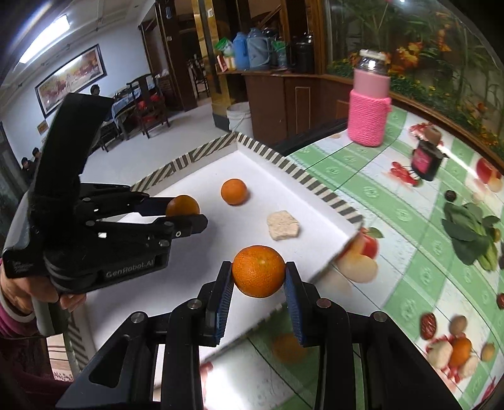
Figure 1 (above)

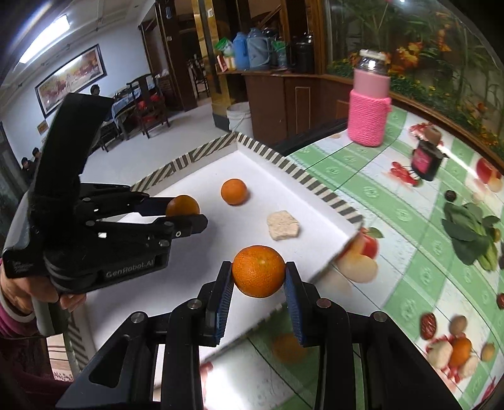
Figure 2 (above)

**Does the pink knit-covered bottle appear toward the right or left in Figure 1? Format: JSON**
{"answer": "right"}

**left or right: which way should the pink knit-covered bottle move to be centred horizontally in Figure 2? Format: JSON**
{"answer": "left"}

